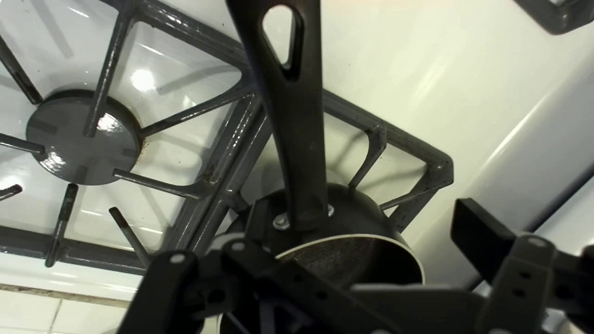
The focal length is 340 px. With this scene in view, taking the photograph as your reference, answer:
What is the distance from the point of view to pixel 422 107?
335 mm

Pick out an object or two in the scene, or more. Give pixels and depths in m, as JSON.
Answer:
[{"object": "handle", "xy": [301, 115], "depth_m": 0.156}, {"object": "pot", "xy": [358, 209], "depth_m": 0.276}]

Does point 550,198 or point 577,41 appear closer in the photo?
point 577,41

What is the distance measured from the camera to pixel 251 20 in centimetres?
12.9

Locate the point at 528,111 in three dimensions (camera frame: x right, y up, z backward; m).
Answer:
(0.246, 0.063, -0.366)

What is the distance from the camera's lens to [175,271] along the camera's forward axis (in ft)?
0.329

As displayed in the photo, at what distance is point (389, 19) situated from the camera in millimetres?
280

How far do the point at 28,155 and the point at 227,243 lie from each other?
0.282 metres

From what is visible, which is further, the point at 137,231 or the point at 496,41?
the point at 137,231

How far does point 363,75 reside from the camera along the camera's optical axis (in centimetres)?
30.3

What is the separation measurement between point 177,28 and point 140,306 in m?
0.214

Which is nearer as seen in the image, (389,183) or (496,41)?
(496,41)

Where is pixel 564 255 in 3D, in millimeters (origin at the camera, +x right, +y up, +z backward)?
(91, -29, -117)

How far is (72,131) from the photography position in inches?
10.57

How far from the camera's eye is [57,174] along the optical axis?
284 millimetres

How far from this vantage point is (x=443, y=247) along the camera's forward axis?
0.459m

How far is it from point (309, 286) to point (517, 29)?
336 millimetres

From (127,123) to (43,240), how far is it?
14.9 cm
